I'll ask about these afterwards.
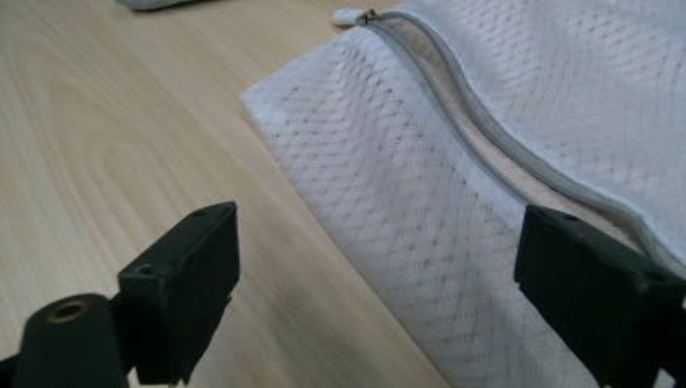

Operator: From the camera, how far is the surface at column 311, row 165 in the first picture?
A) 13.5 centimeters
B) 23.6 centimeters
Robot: A) 13.5 centimeters
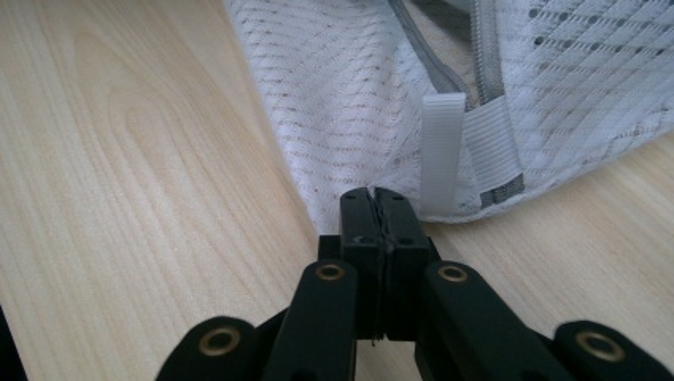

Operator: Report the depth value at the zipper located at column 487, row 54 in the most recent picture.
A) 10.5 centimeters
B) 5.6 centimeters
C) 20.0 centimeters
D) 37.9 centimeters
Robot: A) 10.5 centimeters
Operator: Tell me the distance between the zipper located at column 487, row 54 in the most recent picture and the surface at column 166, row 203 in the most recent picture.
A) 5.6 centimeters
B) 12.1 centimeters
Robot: B) 12.1 centimeters
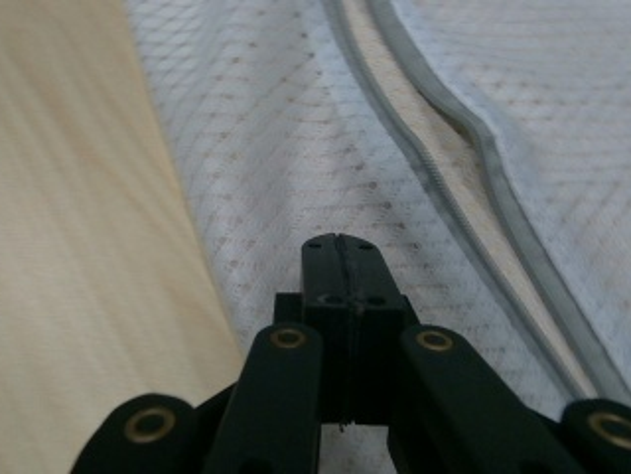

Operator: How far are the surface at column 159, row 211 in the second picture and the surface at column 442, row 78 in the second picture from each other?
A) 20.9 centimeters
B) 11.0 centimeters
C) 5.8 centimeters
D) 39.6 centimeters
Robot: B) 11.0 centimeters
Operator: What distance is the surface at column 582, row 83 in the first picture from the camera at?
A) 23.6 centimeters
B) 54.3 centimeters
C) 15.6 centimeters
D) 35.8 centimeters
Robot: C) 15.6 centimeters
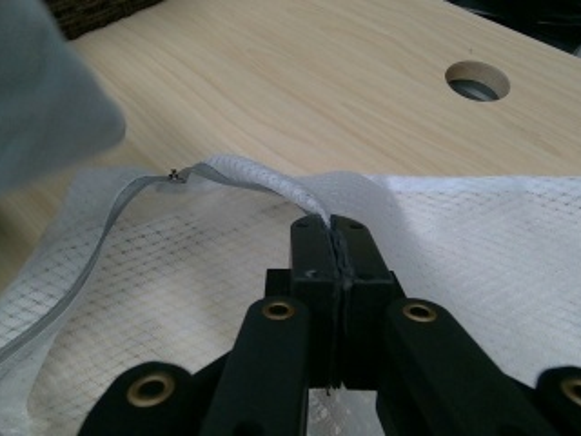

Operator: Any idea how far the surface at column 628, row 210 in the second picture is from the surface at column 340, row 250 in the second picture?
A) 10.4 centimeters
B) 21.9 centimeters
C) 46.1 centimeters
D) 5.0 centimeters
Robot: A) 10.4 centimeters
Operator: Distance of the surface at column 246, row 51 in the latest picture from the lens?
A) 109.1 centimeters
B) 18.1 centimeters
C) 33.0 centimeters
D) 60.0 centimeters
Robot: C) 33.0 centimeters
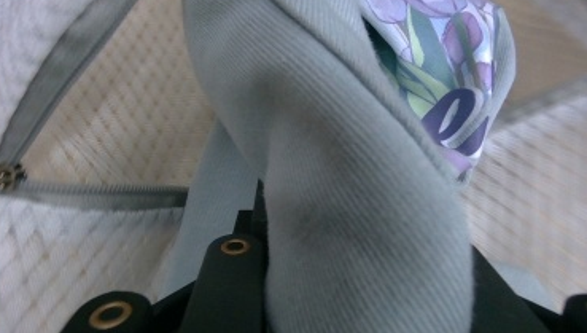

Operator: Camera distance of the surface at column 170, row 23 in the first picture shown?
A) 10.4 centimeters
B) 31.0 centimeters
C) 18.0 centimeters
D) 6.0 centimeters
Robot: C) 18.0 centimeters
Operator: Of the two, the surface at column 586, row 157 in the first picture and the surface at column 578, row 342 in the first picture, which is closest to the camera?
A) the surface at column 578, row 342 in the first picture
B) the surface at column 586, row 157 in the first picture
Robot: A) the surface at column 578, row 342 in the first picture
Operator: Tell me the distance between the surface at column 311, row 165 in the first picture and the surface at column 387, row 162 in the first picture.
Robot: 2.9 centimeters.
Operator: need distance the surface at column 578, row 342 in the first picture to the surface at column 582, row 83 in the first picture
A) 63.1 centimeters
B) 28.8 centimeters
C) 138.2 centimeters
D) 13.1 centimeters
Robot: D) 13.1 centimeters
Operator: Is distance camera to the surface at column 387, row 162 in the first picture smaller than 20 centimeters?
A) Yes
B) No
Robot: A) Yes
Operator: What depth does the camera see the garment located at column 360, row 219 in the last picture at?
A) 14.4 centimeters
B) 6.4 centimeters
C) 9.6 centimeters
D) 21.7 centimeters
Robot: B) 6.4 centimeters
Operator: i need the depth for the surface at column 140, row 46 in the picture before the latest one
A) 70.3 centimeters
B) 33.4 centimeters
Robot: B) 33.4 centimeters
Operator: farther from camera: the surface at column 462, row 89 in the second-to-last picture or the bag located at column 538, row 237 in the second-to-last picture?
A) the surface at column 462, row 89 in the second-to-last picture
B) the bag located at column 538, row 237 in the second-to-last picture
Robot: A) the surface at column 462, row 89 in the second-to-last picture
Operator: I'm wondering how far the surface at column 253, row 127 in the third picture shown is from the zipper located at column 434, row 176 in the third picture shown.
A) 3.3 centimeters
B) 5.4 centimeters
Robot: B) 5.4 centimeters
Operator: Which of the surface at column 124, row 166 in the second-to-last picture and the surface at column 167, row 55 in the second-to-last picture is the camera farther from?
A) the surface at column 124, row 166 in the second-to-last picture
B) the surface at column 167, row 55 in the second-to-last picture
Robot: B) the surface at column 167, row 55 in the second-to-last picture
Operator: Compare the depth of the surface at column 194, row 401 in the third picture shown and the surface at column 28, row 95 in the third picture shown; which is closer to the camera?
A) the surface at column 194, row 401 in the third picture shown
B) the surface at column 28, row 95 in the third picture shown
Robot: A) the surface at column 194, row 401 in the third picture shown
